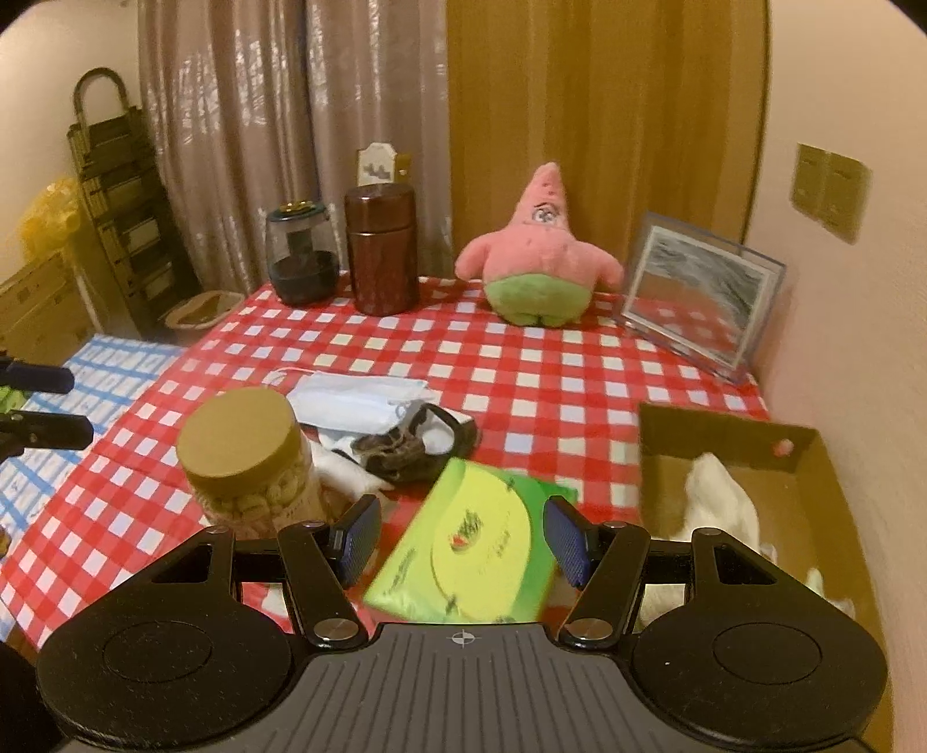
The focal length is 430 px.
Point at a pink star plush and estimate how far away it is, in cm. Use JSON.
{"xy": [539, 255], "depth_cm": 54.7}
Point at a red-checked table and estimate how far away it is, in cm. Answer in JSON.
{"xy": [522, 377], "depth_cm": 52.5}
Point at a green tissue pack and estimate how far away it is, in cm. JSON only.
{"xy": [470, 545], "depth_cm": 24.9}
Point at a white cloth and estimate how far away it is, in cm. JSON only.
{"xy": [725, 510], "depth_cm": 25.3}
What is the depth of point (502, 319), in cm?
63.3
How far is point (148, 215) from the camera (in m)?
1.66
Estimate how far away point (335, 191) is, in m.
1.52
